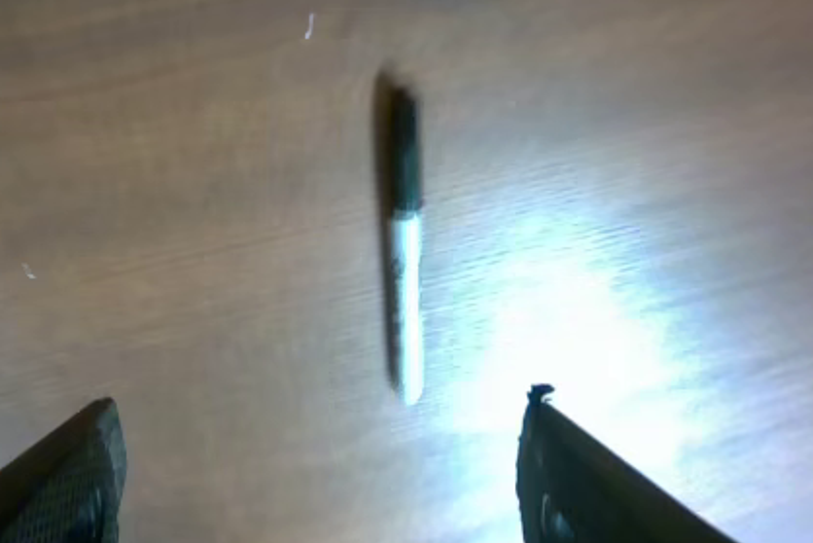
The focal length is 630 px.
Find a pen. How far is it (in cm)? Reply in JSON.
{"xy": [403, 113], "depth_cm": 24.7}
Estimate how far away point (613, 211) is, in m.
0.273
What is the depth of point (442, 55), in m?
0.244
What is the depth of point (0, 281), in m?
0.241
